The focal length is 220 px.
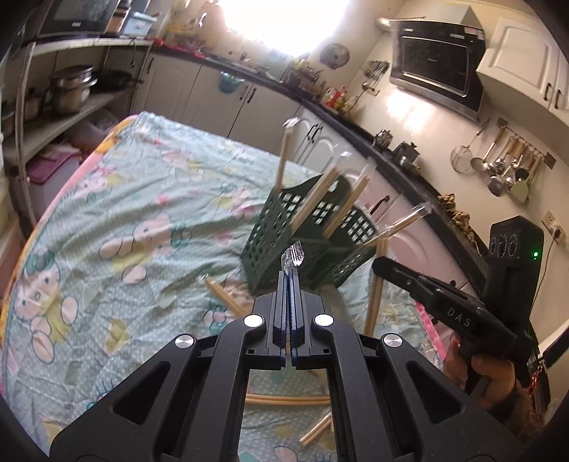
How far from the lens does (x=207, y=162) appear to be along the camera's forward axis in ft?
1.47

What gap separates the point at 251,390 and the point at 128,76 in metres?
1.70

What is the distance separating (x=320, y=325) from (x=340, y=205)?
10.14 inches

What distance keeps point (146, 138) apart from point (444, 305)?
571 mm

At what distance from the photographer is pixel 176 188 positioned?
34.4 centimetres

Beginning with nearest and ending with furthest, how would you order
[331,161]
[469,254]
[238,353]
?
1. [238,353]
2. [469,254]
3. [331,161]

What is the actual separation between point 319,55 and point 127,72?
1.71 metres

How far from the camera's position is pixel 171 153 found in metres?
0.41

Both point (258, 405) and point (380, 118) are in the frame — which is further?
point (380, 118)

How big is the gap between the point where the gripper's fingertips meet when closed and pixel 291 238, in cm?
9.6

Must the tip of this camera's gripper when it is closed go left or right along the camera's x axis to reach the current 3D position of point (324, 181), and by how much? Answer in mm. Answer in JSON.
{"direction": "right", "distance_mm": 34}

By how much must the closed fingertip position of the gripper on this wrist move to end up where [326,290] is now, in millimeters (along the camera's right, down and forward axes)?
(70, 71, 217)

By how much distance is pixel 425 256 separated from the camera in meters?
0.56

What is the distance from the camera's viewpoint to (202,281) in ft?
0.82

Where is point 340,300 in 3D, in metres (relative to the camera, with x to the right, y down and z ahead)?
(0.094, 0.124, 0.345)

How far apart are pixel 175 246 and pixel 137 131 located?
0.35m

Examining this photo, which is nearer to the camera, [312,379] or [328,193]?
[312,379]

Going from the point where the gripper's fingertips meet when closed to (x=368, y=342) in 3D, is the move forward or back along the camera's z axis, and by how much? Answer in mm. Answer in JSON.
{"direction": "back", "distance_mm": 59}

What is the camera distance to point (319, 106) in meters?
1.37

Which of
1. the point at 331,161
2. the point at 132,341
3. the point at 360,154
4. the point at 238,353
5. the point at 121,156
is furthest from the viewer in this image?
the point at 331,161

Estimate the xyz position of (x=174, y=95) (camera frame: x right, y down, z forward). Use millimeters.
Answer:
(-788, -942, 1231)

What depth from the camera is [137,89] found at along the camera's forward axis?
1080 mm

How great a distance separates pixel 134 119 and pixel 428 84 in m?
1.62

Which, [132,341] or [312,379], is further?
[312,379]

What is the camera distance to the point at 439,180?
102.6 centimetres

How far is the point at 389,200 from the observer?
28.59 inches

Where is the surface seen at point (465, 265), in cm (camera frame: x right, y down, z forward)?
(47.9, 10.3, 42.5)
